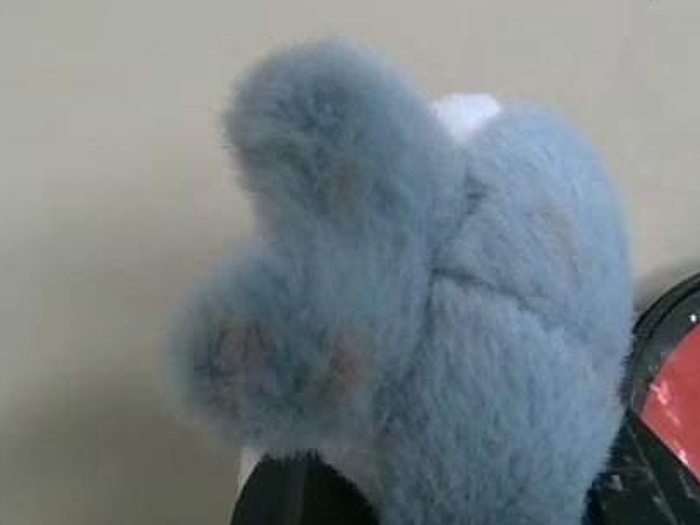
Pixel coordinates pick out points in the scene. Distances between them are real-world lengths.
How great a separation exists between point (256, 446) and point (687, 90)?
0.687 ft

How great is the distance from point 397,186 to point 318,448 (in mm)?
25

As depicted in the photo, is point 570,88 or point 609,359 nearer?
point 609,359

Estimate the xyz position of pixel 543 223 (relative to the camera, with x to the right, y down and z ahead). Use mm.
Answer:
(18, -4, 62)

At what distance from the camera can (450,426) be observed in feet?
0.189

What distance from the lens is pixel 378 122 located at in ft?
0.196

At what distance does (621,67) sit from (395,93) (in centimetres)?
18.6

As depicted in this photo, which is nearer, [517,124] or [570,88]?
[517,124]

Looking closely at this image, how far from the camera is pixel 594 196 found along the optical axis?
0.215 feet

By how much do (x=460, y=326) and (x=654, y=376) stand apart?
100 millimetres

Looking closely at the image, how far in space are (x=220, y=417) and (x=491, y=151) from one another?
36 mm

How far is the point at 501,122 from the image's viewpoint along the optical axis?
6.9 cm

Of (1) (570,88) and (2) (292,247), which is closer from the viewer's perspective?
(2) (292,247)

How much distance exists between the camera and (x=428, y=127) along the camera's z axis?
6.3cm

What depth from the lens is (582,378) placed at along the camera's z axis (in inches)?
2.40

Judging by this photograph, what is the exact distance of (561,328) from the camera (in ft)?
0.197

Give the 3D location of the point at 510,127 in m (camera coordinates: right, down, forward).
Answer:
(0.016, -0.014, 0.068)

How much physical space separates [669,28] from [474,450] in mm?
226

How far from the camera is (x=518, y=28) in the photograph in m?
0.225

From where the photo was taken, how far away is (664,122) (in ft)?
0.683

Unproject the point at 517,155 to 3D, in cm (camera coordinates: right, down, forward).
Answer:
(1.6, -1.0, 6.5)
